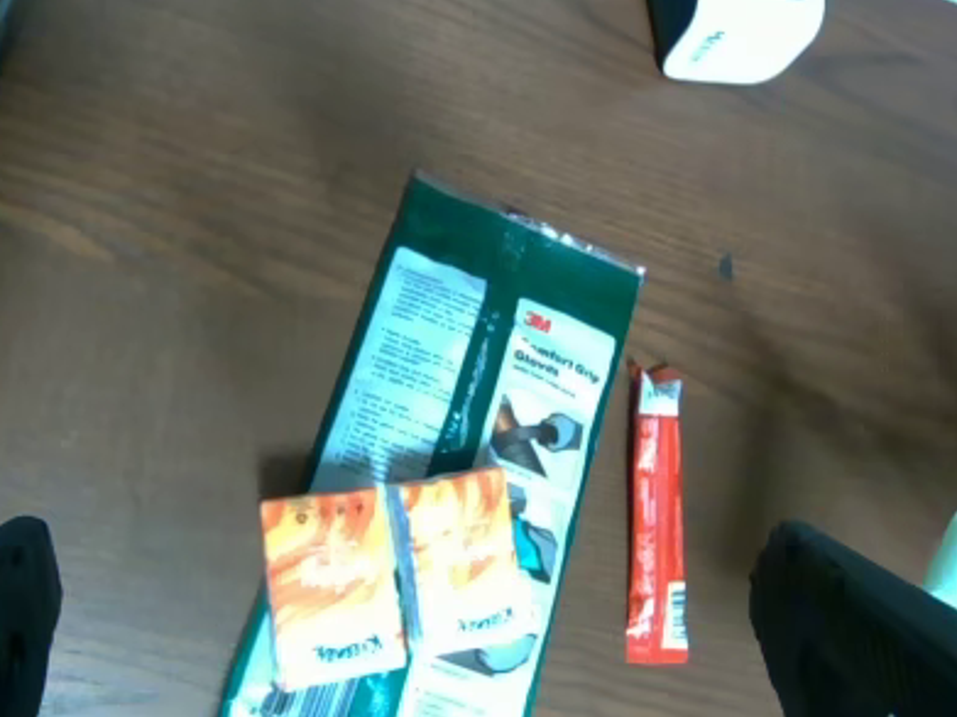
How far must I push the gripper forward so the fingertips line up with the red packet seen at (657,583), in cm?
~22.1 cm
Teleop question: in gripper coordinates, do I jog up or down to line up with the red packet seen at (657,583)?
down
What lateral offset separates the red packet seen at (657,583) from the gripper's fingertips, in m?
0.129 m right
